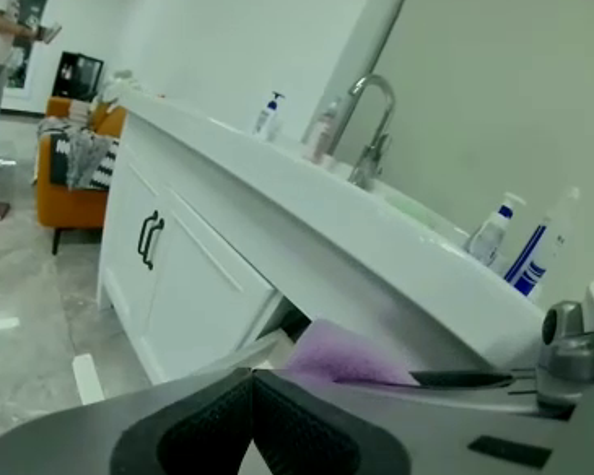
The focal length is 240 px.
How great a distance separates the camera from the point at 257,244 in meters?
0.30

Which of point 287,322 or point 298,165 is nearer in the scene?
point 298,165

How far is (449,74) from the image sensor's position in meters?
0.69

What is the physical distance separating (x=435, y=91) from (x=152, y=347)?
3.664 ft

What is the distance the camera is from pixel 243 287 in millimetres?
311

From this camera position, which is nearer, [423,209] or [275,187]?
[275,187]

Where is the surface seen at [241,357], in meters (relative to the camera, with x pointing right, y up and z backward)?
(-0.063, -0.144, -0.270)

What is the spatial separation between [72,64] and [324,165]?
147.64 inches

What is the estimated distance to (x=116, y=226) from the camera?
0.57 m

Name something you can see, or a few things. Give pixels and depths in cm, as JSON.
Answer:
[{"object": "cloth", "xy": [340, 357], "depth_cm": 13.0}]

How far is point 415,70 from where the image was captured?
2.444 ft

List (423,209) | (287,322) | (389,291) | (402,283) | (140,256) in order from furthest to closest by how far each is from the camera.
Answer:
(423,209) > (140,256) > (287,322) > (389,291) > (402,283)

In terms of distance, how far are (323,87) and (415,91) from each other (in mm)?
316

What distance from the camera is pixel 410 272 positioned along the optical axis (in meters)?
0.17

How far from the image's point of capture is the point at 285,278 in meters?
0.28

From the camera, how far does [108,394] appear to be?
514 mm

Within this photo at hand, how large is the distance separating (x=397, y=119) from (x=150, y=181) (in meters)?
0.79

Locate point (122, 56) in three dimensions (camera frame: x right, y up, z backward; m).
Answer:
(-1.710, 1.949, -1.836)
